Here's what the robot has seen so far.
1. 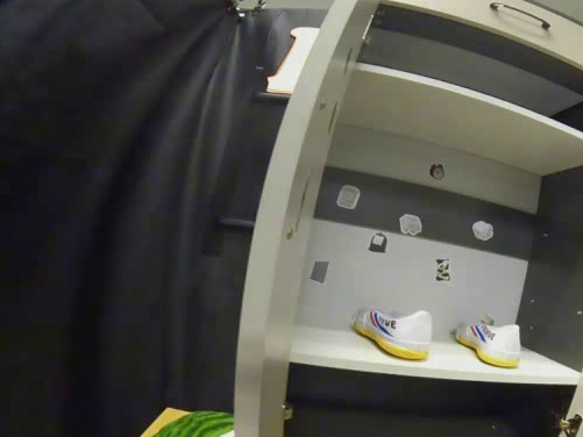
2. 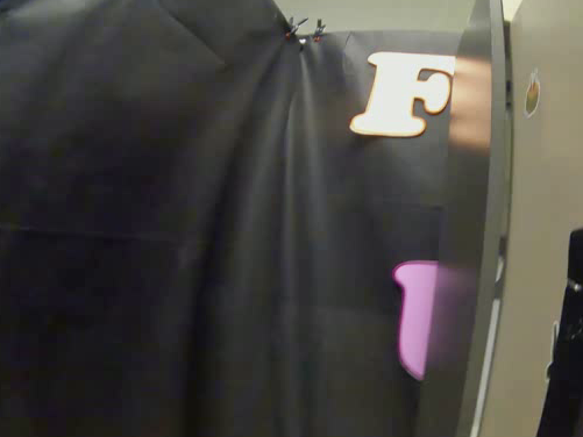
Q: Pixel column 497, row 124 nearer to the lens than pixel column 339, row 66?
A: Yes
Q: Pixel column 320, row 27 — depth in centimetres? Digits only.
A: 107.2
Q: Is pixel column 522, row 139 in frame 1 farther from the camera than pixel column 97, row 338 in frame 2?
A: Yes
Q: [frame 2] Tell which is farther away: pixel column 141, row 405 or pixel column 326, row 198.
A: pixel column 326, row 198
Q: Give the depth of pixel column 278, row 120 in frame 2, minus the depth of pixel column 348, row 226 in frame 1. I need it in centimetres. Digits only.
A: 23.0
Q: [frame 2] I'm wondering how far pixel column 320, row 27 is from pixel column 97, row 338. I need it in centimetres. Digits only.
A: 112.6
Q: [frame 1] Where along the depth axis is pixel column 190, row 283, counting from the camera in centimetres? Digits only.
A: 98.7
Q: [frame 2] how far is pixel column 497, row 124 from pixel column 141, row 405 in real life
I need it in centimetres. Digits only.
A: 64.3
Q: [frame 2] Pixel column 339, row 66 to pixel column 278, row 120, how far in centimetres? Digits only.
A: 26.0
